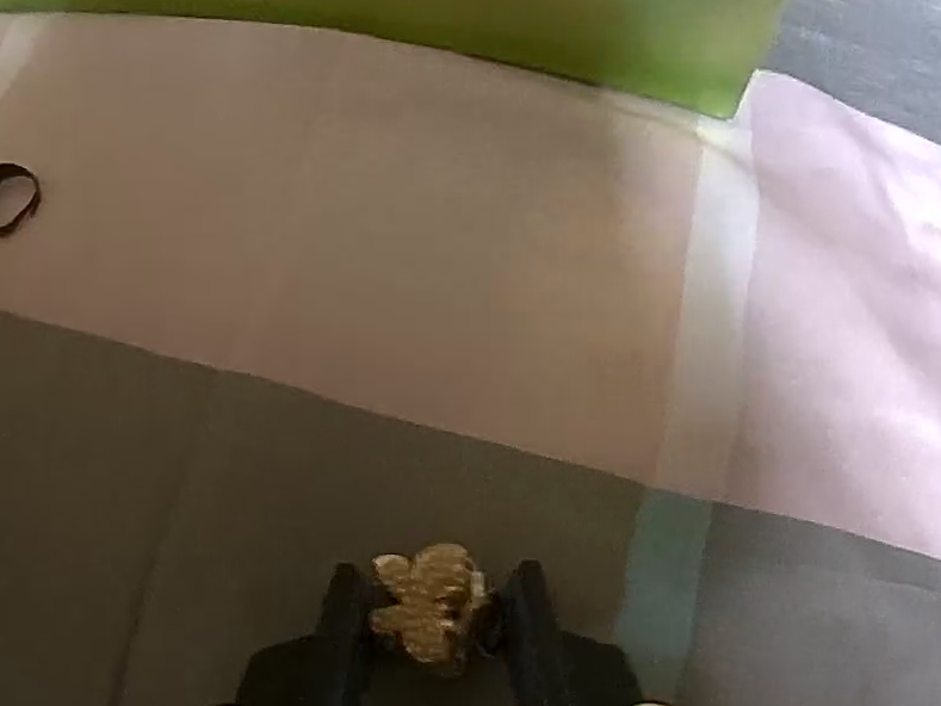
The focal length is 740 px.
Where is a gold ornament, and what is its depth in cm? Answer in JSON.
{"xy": [433, 602], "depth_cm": 11.5}
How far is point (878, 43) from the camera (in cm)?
19.6
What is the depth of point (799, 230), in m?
0.162
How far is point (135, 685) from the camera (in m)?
0.118
